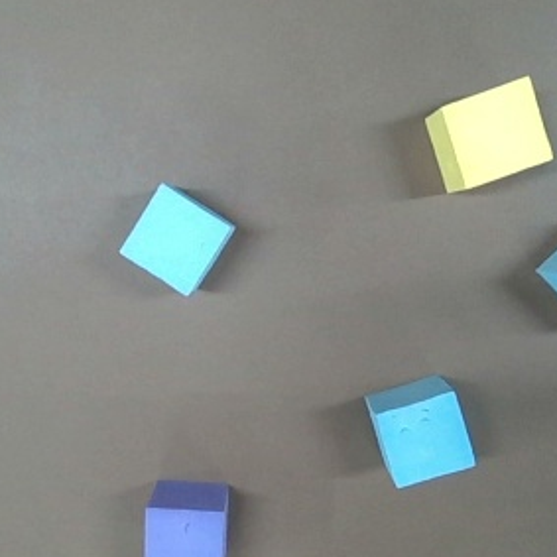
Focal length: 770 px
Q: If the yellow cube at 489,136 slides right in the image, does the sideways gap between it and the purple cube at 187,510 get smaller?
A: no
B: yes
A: A
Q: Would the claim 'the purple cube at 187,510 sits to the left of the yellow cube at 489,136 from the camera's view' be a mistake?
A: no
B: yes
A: A
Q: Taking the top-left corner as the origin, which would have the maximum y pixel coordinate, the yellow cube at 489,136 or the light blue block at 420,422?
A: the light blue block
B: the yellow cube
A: A
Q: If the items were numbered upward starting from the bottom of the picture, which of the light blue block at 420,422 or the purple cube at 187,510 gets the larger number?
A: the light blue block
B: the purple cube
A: A
